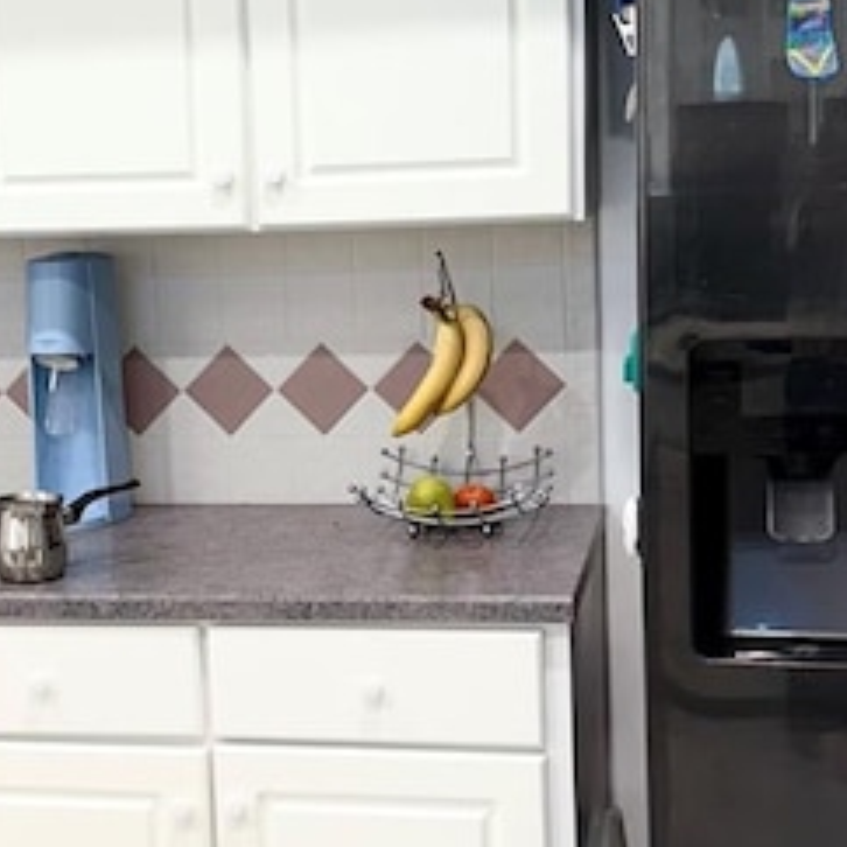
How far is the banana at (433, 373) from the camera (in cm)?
304.1
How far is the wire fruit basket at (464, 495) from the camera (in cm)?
320.7
